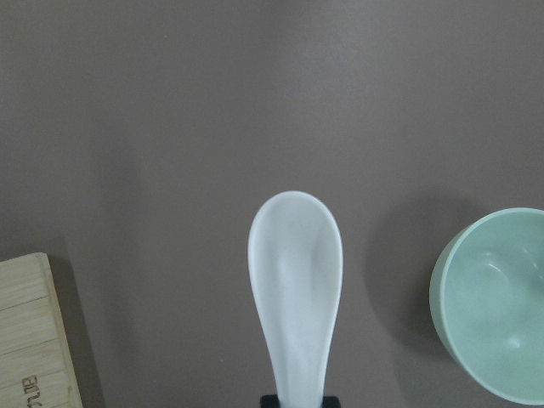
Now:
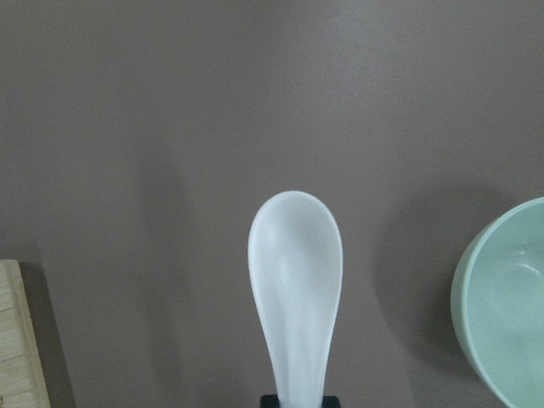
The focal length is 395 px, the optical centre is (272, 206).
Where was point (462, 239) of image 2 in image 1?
[440, 241]
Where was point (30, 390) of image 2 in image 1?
[62, 370]
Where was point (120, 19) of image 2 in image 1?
[141, 34]
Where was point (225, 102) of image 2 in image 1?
[238, 115]
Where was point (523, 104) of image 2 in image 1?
[493, 127]
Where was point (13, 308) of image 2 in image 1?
[45, 297]
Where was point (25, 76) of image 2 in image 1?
[52, 83]
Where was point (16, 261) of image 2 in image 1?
[46, 254]
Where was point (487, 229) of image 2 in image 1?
[462, 233]
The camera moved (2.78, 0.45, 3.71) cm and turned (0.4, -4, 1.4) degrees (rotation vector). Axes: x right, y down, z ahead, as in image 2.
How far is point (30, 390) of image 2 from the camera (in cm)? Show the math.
In image 1: (62, 370)
Lens distortion: small
Corrected for the turn = (62, 370) rotated by (-0.4, 4, -1.4) degrees = (100, 372)
Parallax in x = 100 - 30 = 70 px
Pixels from centre = 100 - 272 = -172 px
Depth = (focal length * move right - pixels from centre * move ahead) / parallax = (395 * 2.78 - (-172) * 3.71) / 70 = (1098.1 - (-638.12)) / 70 = 1736.22 / 70 = 24.8 cm
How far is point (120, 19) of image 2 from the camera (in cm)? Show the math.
In image 1: (141, 34)
Lens distortion: small
Corrected for the turn = (141, 34) rotated by (-0.4, 4, -1.4) degrees = (167, 44)
Parallax in x = 167 - 120 = 47 px
Pixels from centre = 167 - 272 = -105 px
Depth = (focal length * move right - pixels from centre * move ahead) / parallax = (395 * 2.78 - (-105) * 3.71) / 47 = (1098.1 - (-389.55)) / 47 = 1487.65 / 47 = 31.7 cm
